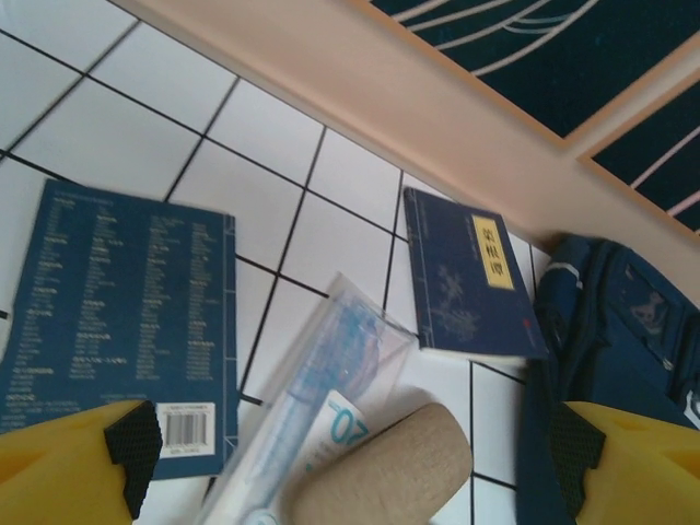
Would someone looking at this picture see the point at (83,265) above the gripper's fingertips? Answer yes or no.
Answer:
Yes.
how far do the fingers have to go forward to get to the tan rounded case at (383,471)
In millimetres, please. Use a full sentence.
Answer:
Counting only the direction the gripper points, the tan rounded case at (383,471) is ahead of the jaw tips by 114 millimetres.
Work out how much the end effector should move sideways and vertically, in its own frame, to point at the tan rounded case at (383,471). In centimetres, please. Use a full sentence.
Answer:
The in-plane displacement from the gripper axis to the tan rounded case at (383,471) amounts to 2.0 centimetres right and 16.2 centimetres down.
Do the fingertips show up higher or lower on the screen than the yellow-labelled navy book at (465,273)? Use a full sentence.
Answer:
In the image, the fingertips appear lower than the yellow-labelled navy book at (465,273).
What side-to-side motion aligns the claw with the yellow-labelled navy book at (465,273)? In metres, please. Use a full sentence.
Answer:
Lining my fingers up with the yellow-labelled navy book at (465,273) takes a sideways move of 0.116 metres right.
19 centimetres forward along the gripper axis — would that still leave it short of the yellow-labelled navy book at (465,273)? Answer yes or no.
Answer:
Yes.
